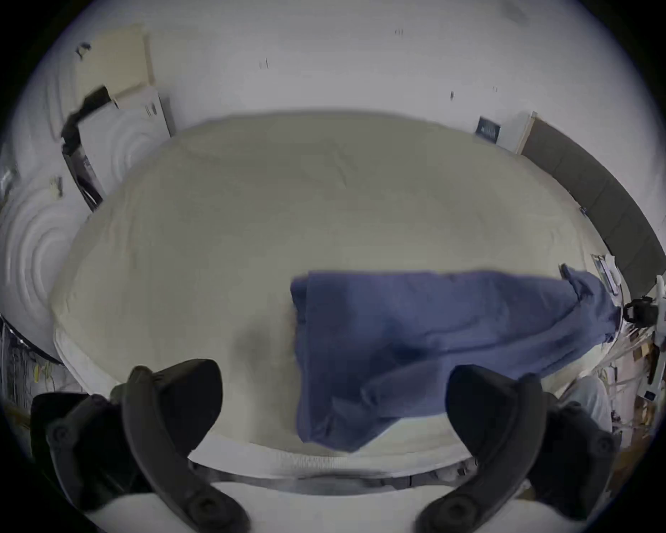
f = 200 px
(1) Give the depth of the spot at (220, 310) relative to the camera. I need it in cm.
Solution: 18.8 cm
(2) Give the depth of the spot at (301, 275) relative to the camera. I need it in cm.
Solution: 21.5 cm
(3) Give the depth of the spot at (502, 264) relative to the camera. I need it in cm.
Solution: 22.9 cm
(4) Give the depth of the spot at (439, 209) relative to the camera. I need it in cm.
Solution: 29.0 cm
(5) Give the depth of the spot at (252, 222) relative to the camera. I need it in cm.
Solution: 26.1 cm
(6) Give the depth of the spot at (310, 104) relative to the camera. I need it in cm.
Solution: 81.7 cm
